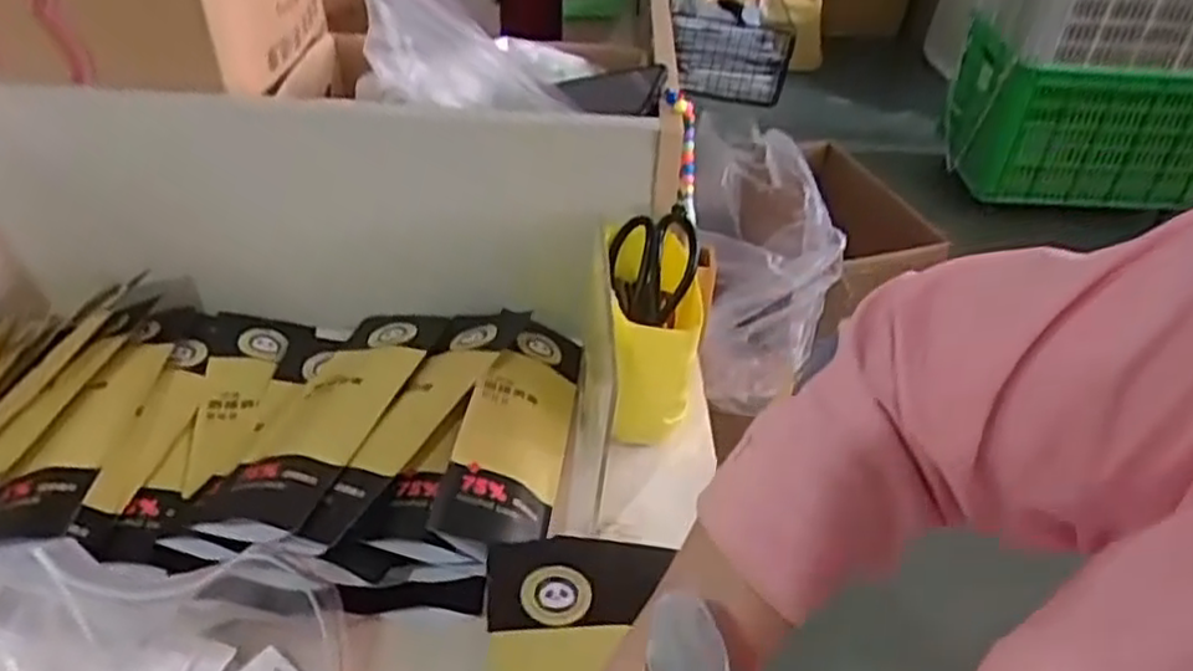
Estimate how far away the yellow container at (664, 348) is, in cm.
66.5
